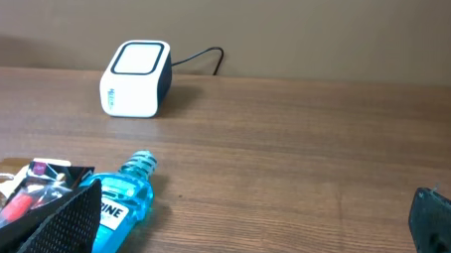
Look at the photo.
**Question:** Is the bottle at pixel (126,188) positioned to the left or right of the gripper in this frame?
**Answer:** Left!

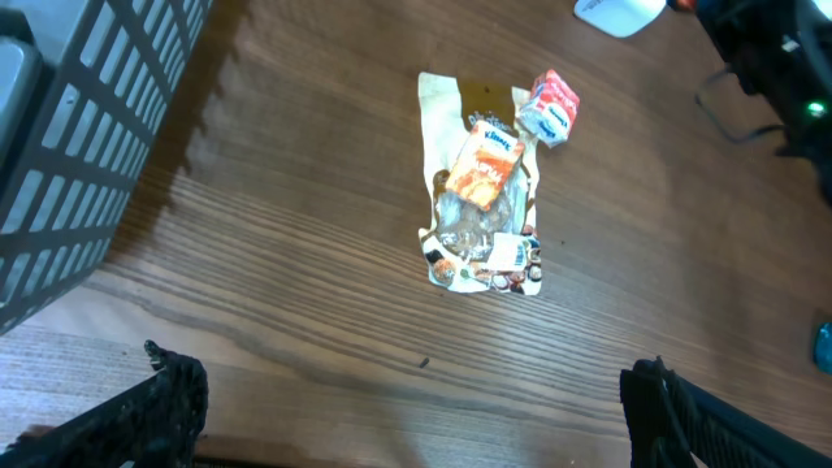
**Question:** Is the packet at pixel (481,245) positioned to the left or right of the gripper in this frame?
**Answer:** Right!

